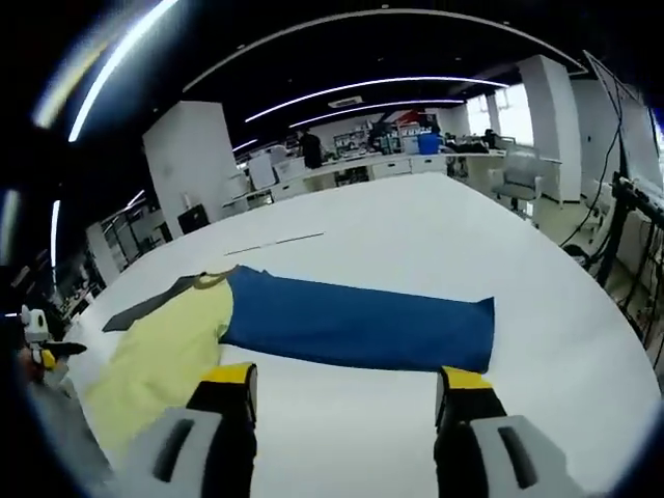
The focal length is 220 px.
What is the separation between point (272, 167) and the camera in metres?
2.250

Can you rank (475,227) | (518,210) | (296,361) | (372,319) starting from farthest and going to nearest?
(518,210) > (475,227) > (372,319) > (296,361)

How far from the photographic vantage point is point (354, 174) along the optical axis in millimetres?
4688

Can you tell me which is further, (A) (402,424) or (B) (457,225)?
(B) (457,225)

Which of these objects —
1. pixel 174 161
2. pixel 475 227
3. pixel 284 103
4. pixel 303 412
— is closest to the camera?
pixel 303 412

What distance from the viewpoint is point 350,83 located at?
3559mm

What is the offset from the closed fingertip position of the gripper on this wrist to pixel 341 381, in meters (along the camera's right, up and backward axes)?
(-0.013, -0.044, -0.042)

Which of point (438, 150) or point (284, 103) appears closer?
point (438, 150)

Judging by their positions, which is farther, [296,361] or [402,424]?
[296,361]

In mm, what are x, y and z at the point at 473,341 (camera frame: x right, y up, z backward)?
(117, -68, -164)

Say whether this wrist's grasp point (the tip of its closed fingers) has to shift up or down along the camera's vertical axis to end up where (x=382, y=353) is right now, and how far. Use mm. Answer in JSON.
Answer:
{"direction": "down", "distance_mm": 23}

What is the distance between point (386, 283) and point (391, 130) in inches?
236.88

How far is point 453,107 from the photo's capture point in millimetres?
4708

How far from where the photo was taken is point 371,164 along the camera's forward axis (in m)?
2.115

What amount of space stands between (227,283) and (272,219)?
17.15 inches

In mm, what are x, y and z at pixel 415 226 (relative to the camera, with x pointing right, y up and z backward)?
(143, 78, -414)

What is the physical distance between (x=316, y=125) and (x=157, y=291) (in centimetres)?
617.5

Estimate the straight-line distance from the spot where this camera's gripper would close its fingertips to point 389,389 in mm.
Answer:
56

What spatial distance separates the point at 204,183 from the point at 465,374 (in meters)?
3.207

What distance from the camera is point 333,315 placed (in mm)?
243

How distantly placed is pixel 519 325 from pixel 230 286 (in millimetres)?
429

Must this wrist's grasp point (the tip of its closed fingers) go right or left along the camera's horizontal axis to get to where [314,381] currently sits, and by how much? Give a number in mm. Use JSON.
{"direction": "left", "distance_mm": 37}

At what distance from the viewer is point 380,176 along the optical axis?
2.158 m

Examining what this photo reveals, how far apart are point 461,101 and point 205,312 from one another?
7.326m

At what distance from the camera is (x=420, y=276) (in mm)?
272

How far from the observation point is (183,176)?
217.8 centimetres

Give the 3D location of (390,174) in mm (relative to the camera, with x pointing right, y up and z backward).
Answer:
(495, 961, -2129)
